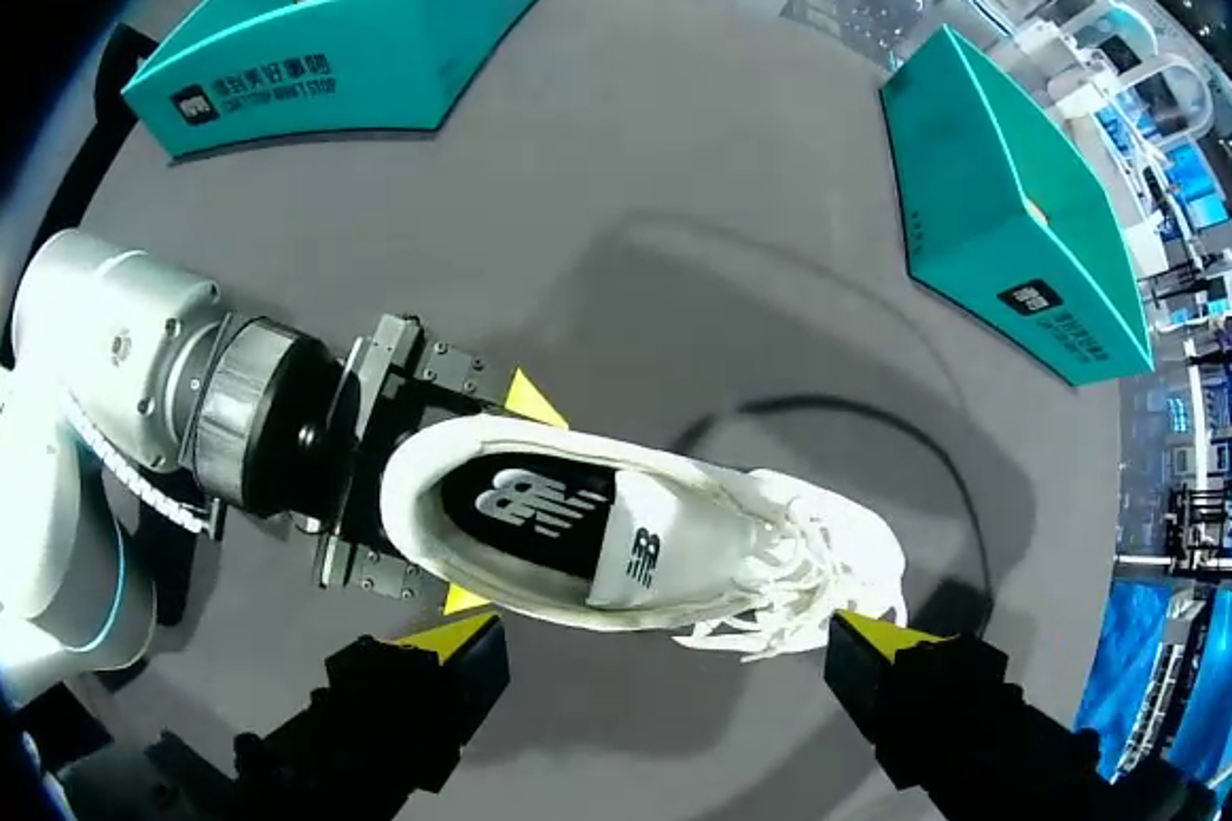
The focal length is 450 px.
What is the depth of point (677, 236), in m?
0.281
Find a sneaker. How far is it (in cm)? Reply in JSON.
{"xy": [579, 531], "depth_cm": 21.8}
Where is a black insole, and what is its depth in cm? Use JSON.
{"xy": [537, 510], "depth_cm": 21.1}
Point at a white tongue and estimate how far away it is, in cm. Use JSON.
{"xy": [673, 548], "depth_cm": 16.9}
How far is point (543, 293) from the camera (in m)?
0.256
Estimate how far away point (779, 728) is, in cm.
27.9
